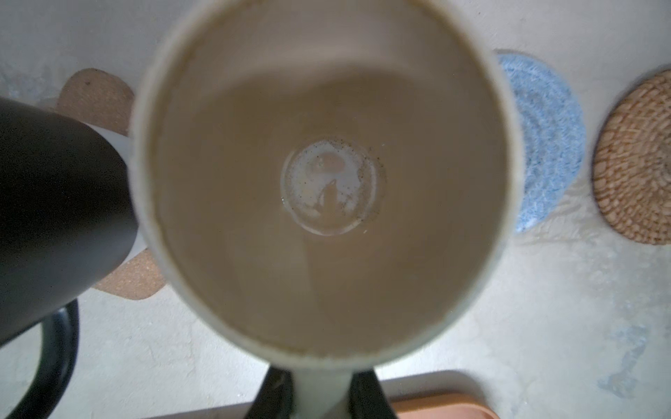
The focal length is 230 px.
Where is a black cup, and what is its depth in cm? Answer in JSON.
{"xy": [54, 217], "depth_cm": 7.1}
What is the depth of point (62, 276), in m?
0.077
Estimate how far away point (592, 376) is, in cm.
17.5
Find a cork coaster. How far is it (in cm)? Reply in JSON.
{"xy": [98, 101], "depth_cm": 13.4}
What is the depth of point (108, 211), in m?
0.093
